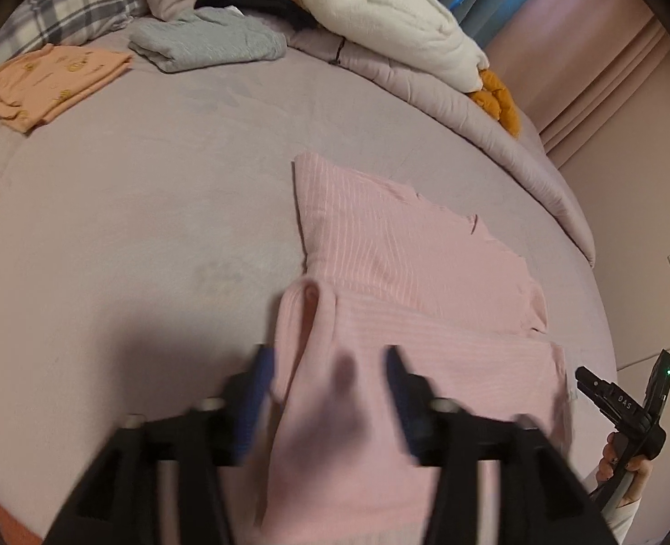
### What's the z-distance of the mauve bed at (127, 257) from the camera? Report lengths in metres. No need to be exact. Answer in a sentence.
From where the picture was taken, the mauve bed at (127, 257) is about 0.15 metres away.

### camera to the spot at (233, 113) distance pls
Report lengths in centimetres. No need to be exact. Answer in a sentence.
The spot at (233, 113) appears at a camera distance of 26 centimetres.

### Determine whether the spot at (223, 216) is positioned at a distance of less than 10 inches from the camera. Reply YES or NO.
YES

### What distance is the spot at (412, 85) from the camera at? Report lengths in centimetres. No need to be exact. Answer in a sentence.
The distance from the camera to the spot at (412, 85) is 47 centimetres.

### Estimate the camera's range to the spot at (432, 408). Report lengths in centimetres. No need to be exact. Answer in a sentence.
From the viewpoint of this photo, the spot at (432, 408) is 7 centimetres away.

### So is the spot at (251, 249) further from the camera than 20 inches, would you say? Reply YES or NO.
NO

